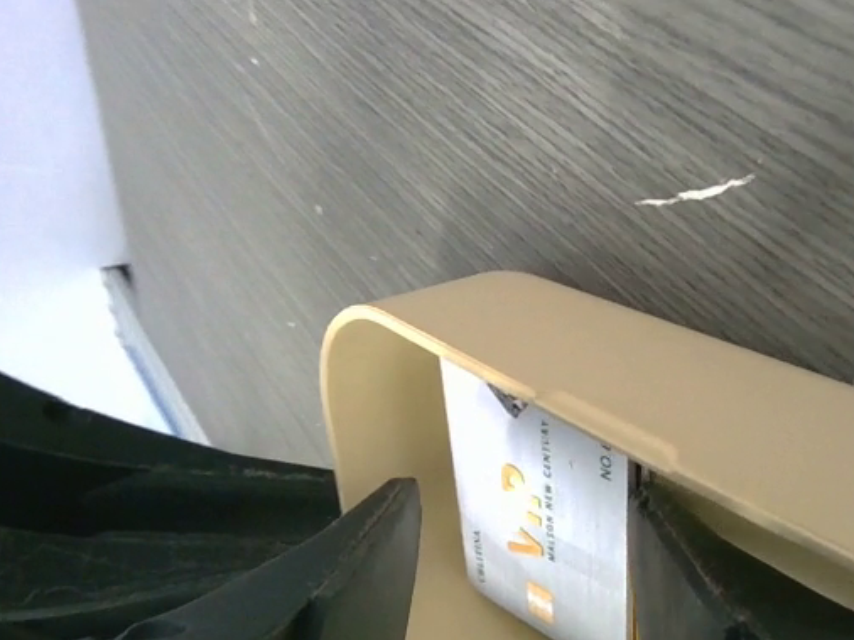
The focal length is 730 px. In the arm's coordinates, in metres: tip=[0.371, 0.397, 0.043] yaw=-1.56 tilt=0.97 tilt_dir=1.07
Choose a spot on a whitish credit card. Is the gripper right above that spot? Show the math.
Whitish credit card: pixel (544, 480)
Going straight down, the gripper lands at: (538, 485)
Gap right in the image ≈ 0.001 m
Gap up in the image ≈ 0.002 m
Image right, in the arm's axes = (cos(yaw), sin(yaw)) = (cos(-1.56), sin(-1.56)) = (0.011, -1.000)
Image up, in the arm's axes = (-sin(yaw), cos(yaw)) = (1.000, 0.011)
Move = gap right × image right + gap up × image up = 0.001 × (0.011, -1.000) + 0.002 × (1.000, 0.011) = (0.002, -0.001) m
New position = tip + move = (0.371, 0.397) + (0.002, -0.001) = (0.373, 0.396) m
Distance to move = √(0.002² + (-0.001)²) = 0.002 m
Lined up (within 0.02 m)? 0.002 < 0.02, so yes
